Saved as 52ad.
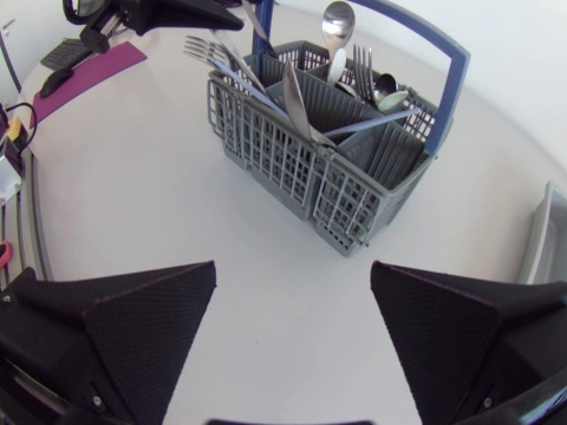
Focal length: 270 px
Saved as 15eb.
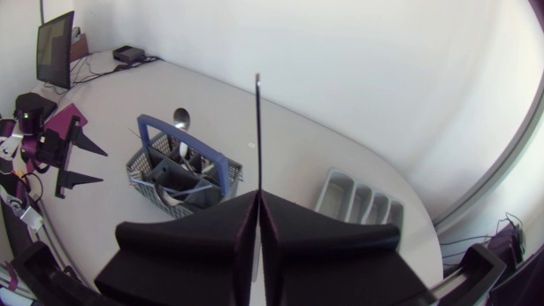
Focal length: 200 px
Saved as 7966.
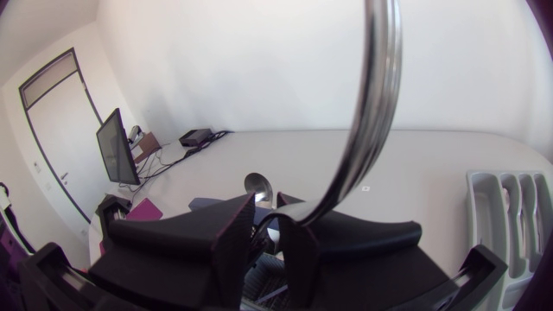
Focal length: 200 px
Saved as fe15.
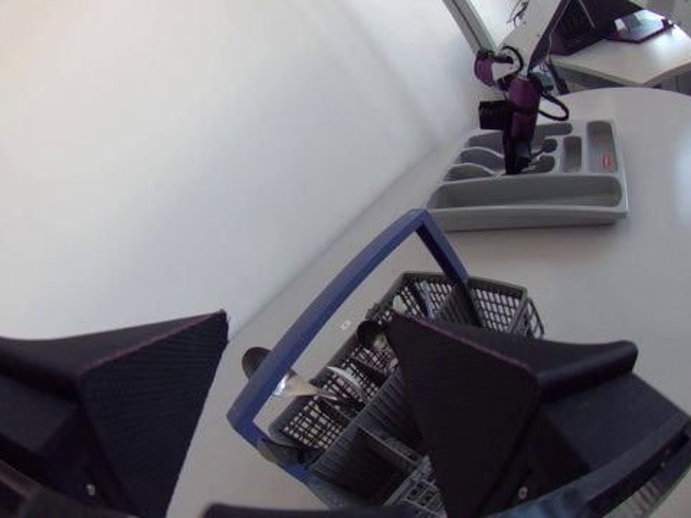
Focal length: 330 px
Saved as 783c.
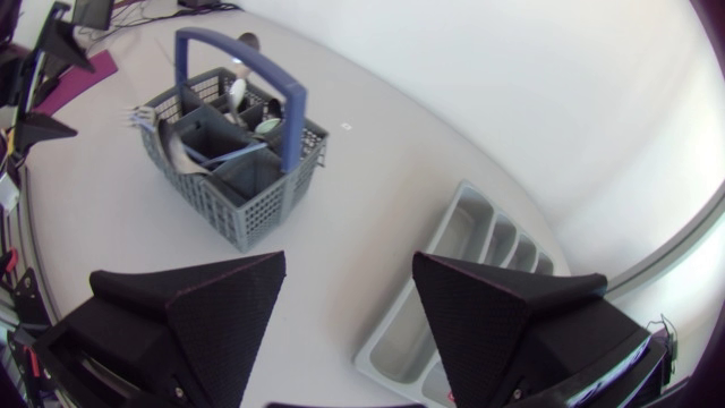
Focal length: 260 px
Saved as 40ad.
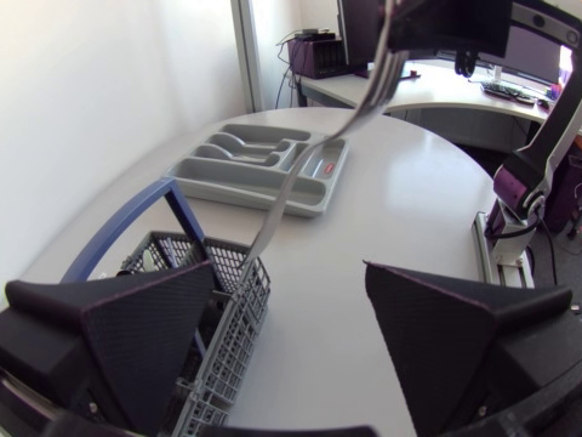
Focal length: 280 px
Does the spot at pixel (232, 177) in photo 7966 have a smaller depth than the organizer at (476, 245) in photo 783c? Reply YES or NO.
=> NO
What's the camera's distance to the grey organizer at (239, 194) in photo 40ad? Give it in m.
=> about 0.493 m
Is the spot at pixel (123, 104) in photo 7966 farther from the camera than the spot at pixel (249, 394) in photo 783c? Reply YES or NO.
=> YES
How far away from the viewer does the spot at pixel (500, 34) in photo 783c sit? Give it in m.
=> about 0.449 m
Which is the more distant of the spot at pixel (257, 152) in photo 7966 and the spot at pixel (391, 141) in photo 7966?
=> the spot at pixel (257, 152) in photo 7966
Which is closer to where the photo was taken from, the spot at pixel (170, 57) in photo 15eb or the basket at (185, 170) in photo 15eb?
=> the basket at (185, 170) in photo 15eb
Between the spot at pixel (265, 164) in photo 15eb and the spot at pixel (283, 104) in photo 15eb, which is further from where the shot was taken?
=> the spot at pixel (283, 104) in photo 15eb
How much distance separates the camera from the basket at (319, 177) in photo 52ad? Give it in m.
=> about 0.213 m
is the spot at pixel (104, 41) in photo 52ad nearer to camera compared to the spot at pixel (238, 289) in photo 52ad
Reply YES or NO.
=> YES
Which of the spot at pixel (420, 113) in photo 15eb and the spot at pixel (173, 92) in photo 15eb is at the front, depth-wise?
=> the spot at pixel (420, 113) in photo 15eb
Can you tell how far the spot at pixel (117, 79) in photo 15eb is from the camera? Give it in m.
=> about 0.739 m
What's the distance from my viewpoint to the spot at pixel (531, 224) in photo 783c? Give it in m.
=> about 0.532 m
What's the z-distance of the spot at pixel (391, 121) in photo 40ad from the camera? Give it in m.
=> about 0.786 m
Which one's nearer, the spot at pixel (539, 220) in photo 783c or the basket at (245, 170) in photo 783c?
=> the basket at (245, 170) in photo 783c
